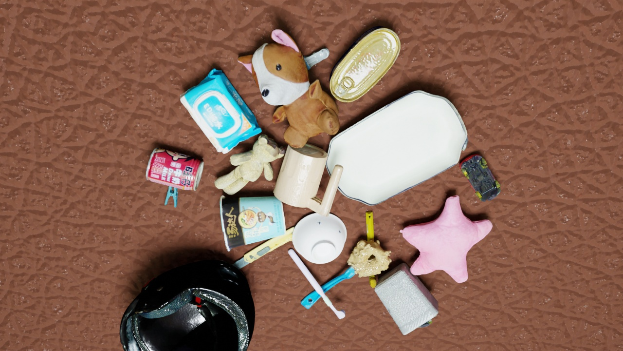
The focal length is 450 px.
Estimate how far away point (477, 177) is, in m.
0.88
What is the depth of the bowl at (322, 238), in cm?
93.0
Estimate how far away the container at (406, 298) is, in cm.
96.4
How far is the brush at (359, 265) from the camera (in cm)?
98.3
